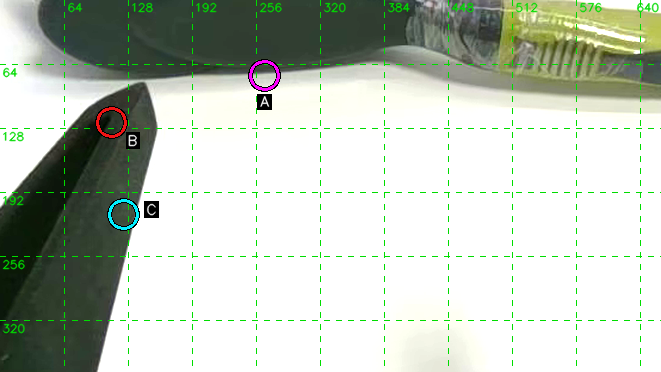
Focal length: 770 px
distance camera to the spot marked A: 288 millimeters
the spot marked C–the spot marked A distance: 186 millimeters
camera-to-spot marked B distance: 108 millimeters
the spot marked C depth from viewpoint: 107 millimeters
